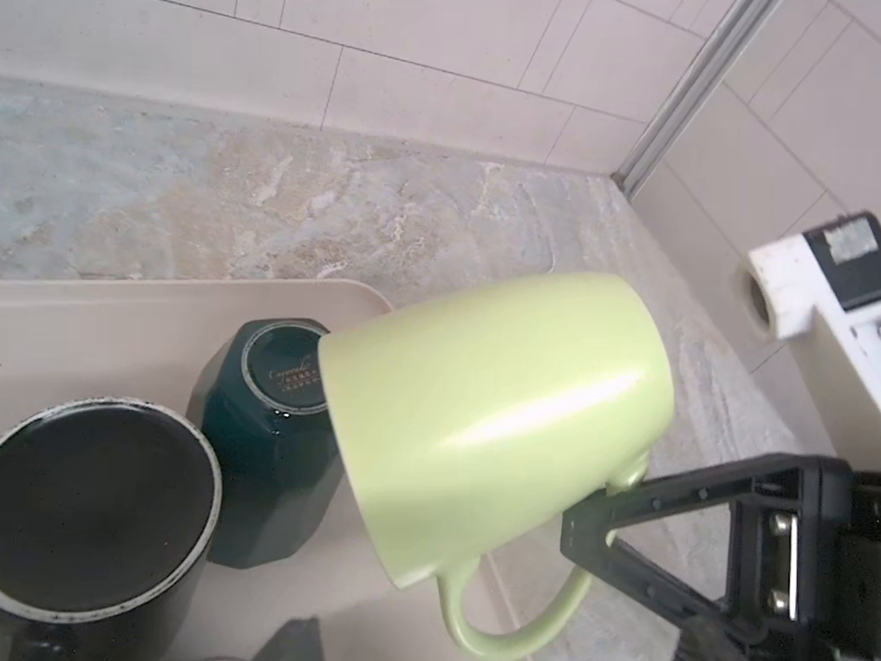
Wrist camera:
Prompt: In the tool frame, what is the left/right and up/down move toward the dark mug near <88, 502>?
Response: 14.3 centimetres left; 6.0 centimetres down.

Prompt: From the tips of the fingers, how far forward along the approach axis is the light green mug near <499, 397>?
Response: 7.7 centimetres.

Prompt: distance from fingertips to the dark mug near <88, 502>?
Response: 17.9 centimetres.

